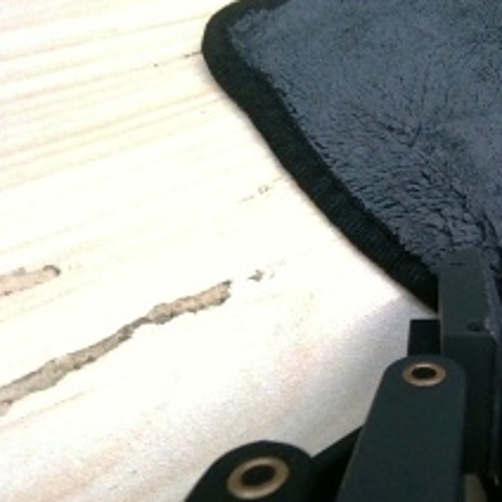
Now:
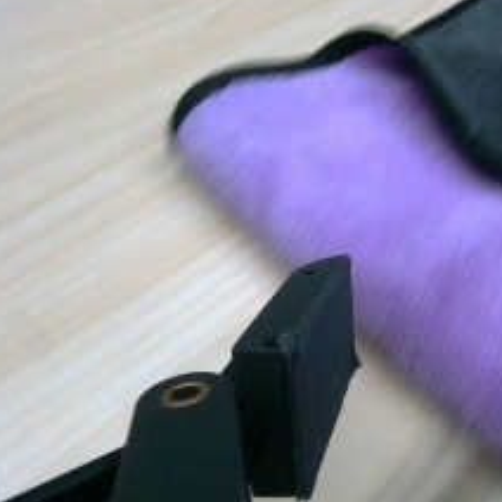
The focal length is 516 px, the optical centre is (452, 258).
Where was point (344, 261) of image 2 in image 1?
on the gripper
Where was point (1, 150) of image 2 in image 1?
out of view
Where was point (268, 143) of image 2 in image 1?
out of view
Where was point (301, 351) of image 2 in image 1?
on the gripper
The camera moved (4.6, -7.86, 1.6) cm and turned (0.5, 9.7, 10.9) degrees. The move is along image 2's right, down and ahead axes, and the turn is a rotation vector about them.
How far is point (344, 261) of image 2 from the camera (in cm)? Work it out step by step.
In image 1: it moves with the camera, so can't triangulate
Estimated depth ≈ 9.7 cm
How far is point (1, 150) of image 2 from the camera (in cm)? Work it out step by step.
In image 1: out of view, so can't triangulate
Estimated depth ≈ 17.6 cm
